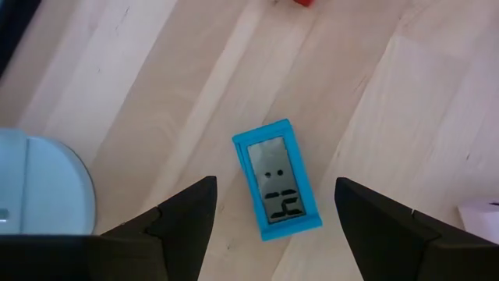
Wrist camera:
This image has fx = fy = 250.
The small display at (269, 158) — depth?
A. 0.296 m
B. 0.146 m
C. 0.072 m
B.

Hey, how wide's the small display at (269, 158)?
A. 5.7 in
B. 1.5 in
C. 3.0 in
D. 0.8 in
D.

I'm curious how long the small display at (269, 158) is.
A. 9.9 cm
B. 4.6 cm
B.

